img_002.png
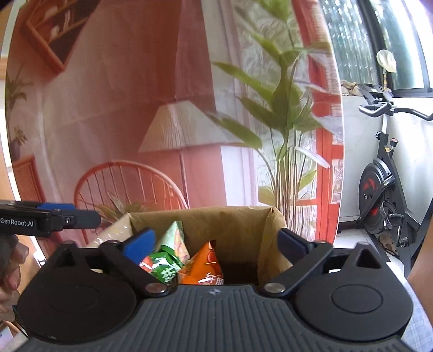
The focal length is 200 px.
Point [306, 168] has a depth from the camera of 22 inches.
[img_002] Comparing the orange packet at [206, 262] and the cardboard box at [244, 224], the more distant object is the cardboard box.
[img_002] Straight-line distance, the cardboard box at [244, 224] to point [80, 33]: 29 inches.
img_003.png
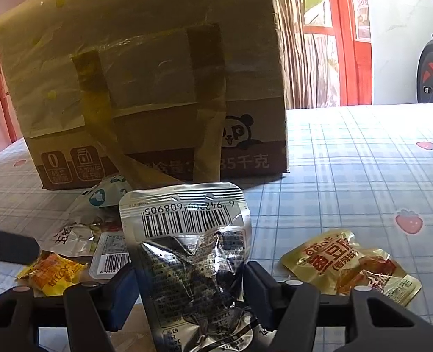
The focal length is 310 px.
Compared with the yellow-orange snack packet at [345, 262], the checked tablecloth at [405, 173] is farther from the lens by 4 inches.
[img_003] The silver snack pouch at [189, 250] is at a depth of 5 inches.
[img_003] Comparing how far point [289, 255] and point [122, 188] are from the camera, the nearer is point [289, 255].
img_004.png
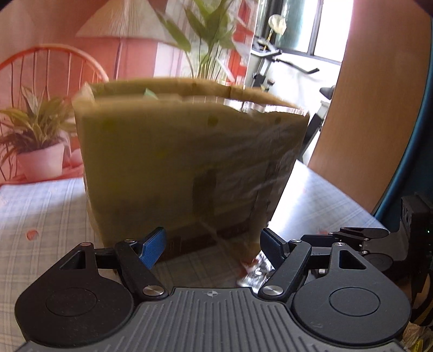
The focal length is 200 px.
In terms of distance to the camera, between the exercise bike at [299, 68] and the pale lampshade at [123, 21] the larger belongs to the exercise bike.
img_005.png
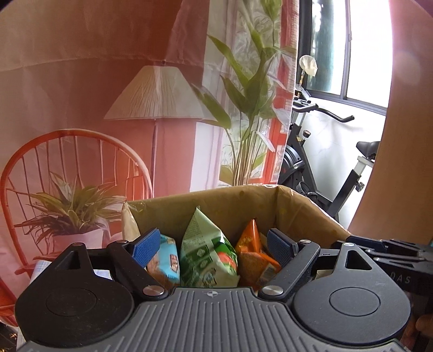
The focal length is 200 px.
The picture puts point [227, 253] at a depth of 11 inches.
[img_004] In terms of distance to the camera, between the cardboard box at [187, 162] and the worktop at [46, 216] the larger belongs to the worktop.
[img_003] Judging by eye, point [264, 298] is 4 inches from the camera.
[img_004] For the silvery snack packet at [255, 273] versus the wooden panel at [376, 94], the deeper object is the wooden panel.
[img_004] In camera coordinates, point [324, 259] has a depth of 3 inches.
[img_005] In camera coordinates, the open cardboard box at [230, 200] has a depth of 14 inches.
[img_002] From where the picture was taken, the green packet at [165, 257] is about 12 inches away.
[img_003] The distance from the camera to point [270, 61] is 10 inches.
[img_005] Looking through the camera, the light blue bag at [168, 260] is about 10 inches away.
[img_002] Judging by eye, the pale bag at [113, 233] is 13 inches from the camera.
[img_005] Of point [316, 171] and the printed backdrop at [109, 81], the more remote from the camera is point [316, 171].
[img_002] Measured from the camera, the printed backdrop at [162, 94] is 19 inches away.
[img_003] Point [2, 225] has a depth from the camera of 12 inches.
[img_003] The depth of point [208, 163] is 11 inches.
